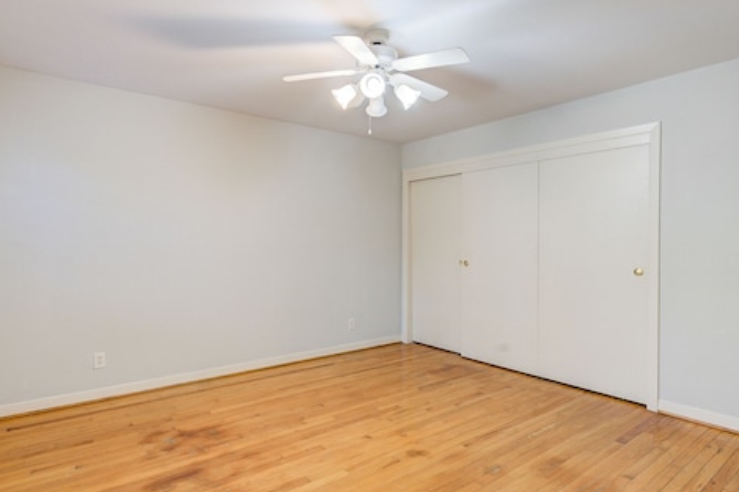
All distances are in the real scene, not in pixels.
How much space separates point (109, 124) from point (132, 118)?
184mm

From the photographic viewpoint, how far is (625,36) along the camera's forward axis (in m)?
2.55

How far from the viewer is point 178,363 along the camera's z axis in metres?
3.59

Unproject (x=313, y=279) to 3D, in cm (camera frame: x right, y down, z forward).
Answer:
(-60, 35, 448)

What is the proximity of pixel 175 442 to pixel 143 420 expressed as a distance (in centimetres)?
47

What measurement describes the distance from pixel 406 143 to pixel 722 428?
3855 mm

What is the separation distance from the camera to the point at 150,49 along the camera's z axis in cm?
259

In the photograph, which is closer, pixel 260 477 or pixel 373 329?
pixel 260 477

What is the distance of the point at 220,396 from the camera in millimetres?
3340

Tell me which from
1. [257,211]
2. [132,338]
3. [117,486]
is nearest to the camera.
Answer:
[117,486]

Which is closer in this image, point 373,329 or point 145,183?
point 145,183

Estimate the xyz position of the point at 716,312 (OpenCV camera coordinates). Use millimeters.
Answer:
(2332, 446, 3006)

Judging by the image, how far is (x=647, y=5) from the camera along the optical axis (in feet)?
7.26

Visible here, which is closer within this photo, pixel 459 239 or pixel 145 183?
pixel 145 183

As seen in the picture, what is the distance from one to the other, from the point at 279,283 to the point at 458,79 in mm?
2467

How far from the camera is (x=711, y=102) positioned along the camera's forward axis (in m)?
3.02

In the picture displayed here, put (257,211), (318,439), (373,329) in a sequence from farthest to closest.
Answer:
(373,329)
(257,211)
(318,439)

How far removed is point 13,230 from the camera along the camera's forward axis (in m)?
2.86

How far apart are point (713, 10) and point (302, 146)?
3.23 meters

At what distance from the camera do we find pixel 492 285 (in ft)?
14.3

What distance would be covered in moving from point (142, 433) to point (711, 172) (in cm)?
418

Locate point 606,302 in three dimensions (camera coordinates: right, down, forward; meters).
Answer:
(1.91, 0.46, 3.56)

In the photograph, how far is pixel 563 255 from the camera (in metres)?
3.82
